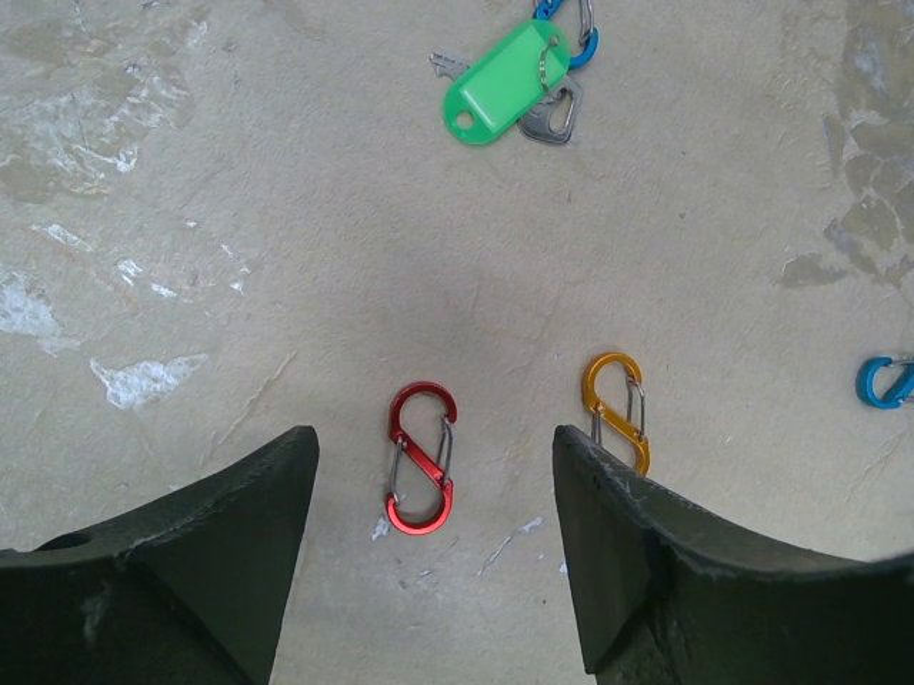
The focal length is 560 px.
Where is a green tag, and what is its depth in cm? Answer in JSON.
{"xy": [503, 84], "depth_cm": 17.9}
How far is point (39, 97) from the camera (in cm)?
15.1
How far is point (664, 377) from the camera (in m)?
0.210
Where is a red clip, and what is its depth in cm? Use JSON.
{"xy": [402, 438], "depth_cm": 18.1}
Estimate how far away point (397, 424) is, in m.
0.181
